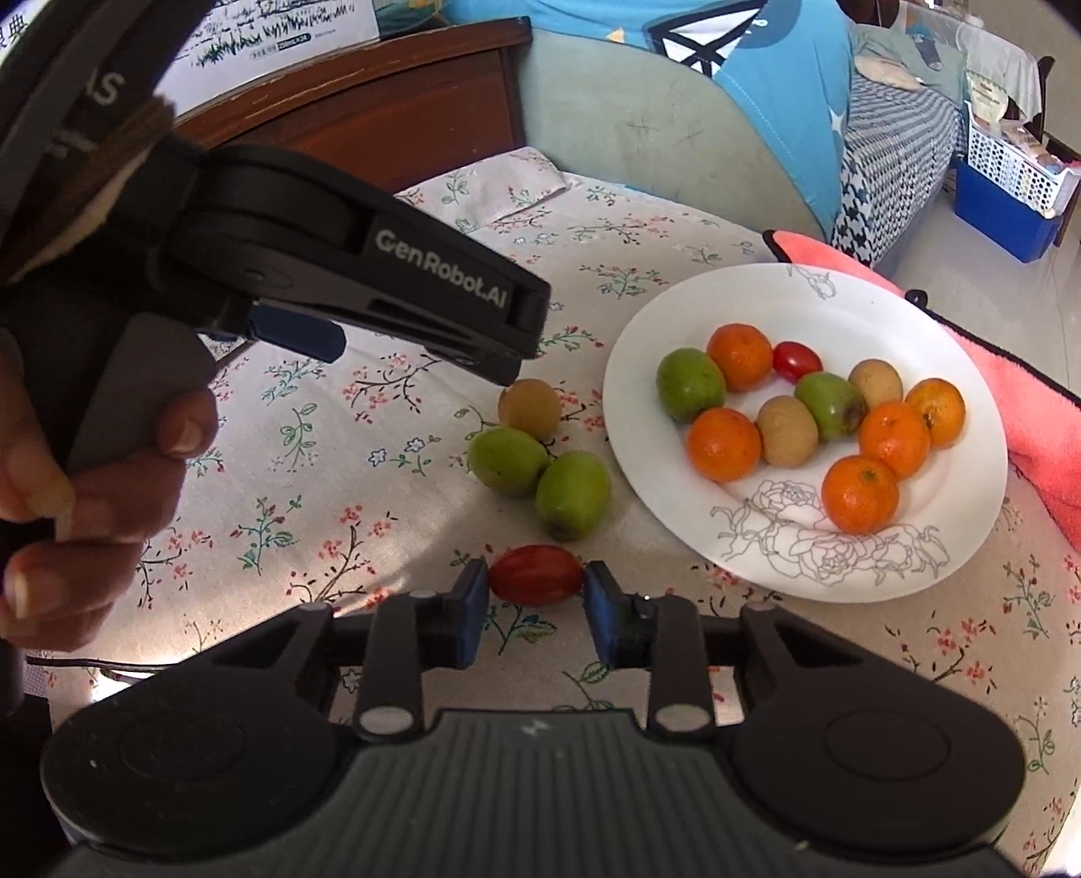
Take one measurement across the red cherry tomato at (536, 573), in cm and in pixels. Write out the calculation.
True span: about 1.8 cm
Edges: (536, 544), (536, 606)
Span in pixels = 606 - 544 = 62 px
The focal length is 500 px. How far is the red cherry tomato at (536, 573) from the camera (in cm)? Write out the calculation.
Depth = focal length * true span / span in pixels = 500 * 1.8 / 62 = 14.5 cm
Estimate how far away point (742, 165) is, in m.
0.326
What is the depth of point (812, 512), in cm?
17.9
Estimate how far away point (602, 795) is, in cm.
4.4
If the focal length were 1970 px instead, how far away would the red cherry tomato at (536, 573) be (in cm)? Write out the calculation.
Depth = focal length * true span / span in pixels = 1970 * 1.8 / 62 = 57.2 cm
